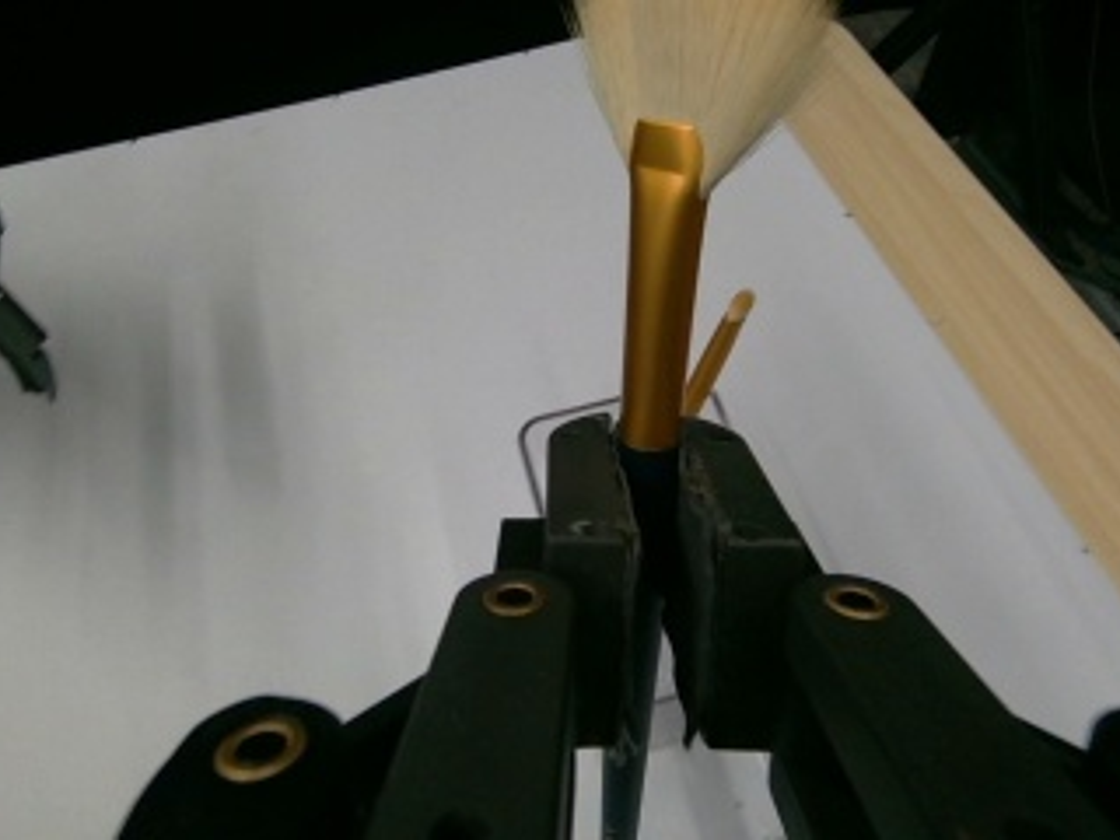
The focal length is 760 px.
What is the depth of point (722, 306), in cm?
37.9
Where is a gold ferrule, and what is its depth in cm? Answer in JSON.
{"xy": [670, 201], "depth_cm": 8.0}
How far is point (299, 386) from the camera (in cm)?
36.4
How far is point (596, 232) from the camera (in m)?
0.407
